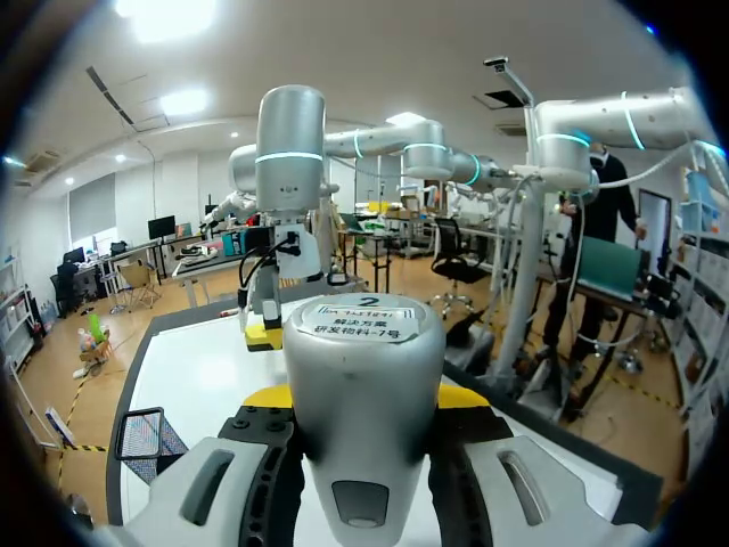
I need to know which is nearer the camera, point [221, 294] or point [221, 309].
Point [221, 309].
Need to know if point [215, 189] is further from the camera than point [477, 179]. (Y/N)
Y.
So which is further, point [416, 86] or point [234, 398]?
Point [416, 86].
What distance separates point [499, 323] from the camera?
201 centimeters.
